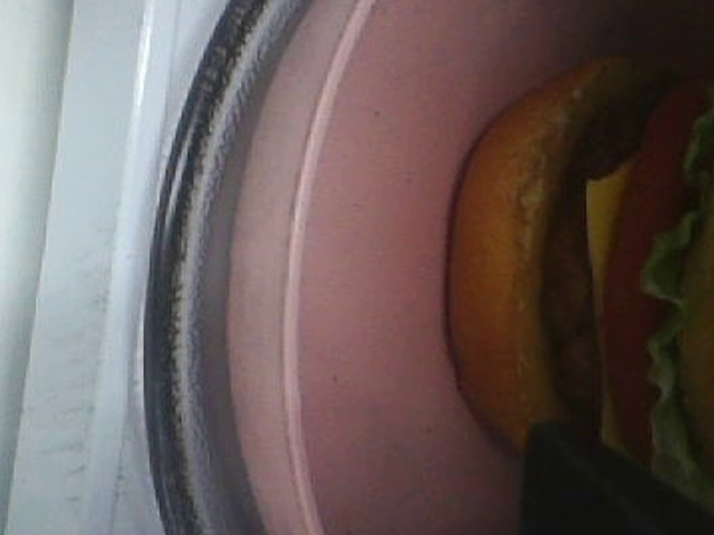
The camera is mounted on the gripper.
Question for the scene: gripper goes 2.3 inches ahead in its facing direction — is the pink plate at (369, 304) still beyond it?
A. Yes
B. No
A

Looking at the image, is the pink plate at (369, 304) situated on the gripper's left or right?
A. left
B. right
B

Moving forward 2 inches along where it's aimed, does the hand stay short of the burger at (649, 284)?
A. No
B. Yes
B

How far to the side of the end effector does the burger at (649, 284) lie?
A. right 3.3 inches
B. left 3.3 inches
A

